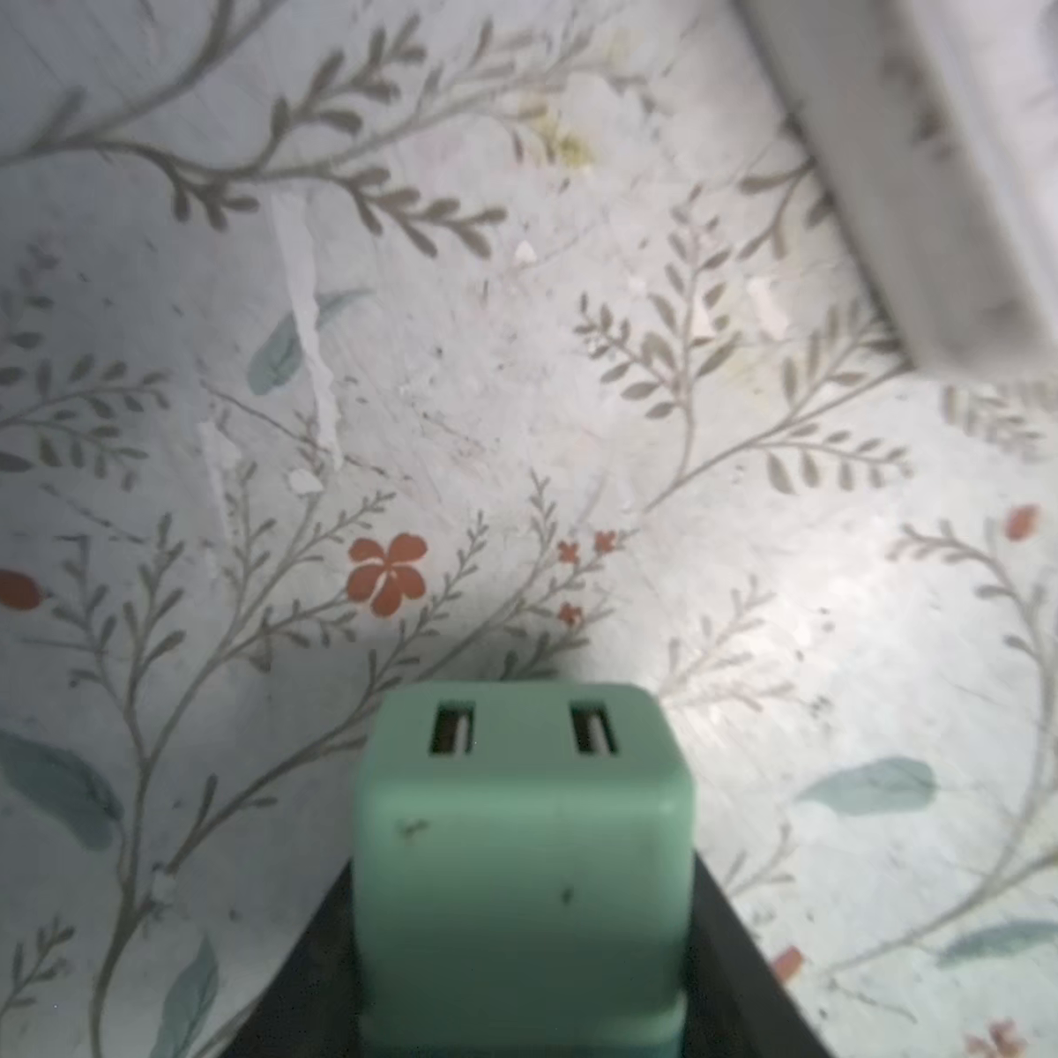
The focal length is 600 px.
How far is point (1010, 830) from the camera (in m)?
0.110
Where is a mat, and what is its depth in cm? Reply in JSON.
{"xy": [496, 413], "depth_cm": 10.0}
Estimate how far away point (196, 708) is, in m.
0.103
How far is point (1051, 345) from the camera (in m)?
0.076
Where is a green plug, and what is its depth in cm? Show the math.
Pixel: (523, 860)
Edges: (352, 869), (693, 869)
Span in the image = 693 - 352 = 341 px
Actual span ≈ 3.9 cm
Depth = focal length · actual span / span in the image = 600 · 3.9 / 341 = 6.9 cm
